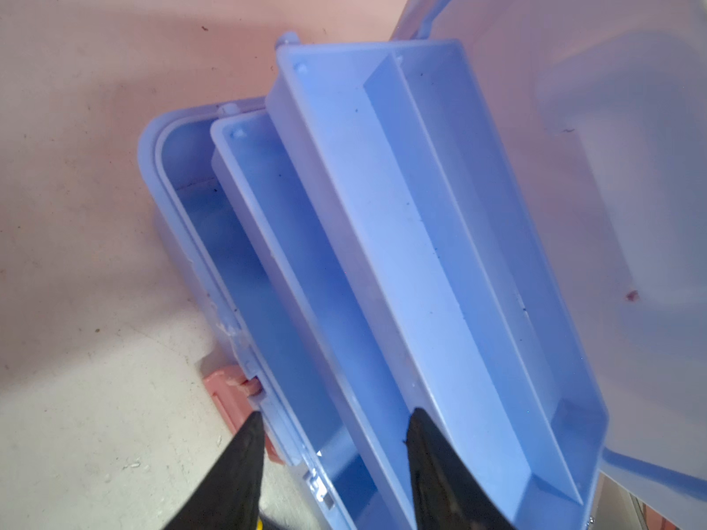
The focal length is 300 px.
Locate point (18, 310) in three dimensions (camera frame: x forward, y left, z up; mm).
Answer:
(129, 158, -20)

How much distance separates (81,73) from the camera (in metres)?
0.160

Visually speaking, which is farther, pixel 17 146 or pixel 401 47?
pixel 17 146

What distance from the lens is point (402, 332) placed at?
10.0cm

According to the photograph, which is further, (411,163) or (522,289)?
(522,289)

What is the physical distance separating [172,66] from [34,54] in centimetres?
7.0

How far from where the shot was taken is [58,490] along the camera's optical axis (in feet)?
0.423

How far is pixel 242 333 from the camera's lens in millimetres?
98

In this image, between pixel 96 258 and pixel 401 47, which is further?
pixel 96 258

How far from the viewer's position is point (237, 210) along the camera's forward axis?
0.095m

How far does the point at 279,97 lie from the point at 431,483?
112 mm

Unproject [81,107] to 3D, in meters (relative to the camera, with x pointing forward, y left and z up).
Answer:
(0.158, 0.156, 0.084)

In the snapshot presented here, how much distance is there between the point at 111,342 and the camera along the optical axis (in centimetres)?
14.9

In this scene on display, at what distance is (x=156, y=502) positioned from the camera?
15.0cm

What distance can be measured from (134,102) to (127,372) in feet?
0.497

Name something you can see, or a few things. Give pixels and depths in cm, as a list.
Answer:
- blue trays [413, 257]: 11.4 cm

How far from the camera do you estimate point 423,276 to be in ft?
0.381

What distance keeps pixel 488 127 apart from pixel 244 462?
14.5 centimetres
